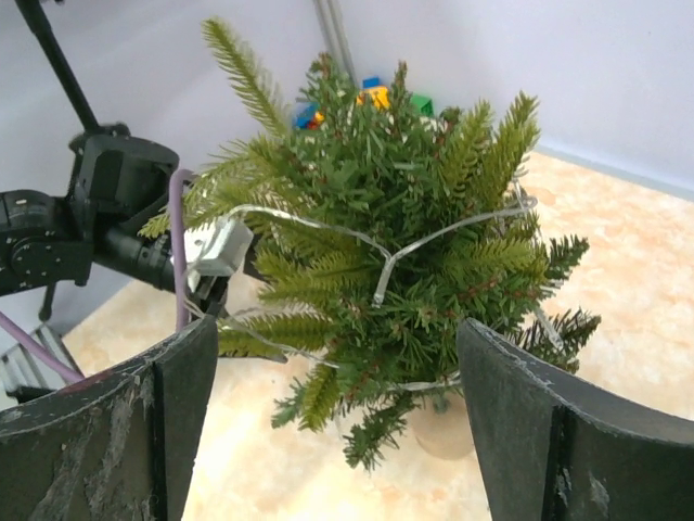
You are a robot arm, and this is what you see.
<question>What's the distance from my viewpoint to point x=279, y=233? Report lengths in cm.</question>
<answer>23.9</answer>
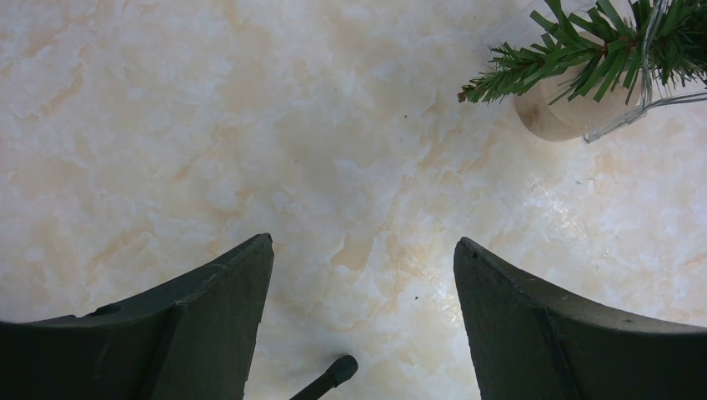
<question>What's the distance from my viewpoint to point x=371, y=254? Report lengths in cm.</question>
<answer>31.6</answer>
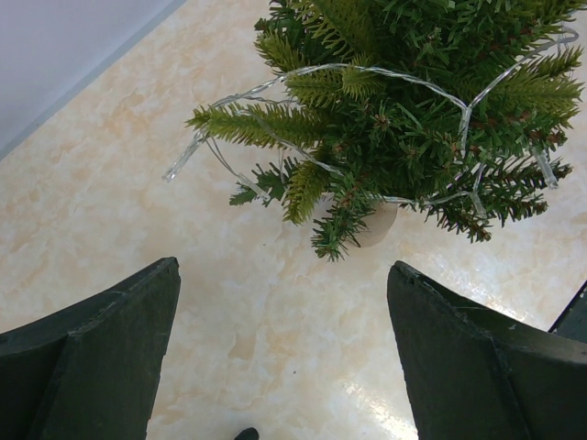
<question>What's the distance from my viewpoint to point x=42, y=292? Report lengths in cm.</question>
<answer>50.8</answer>
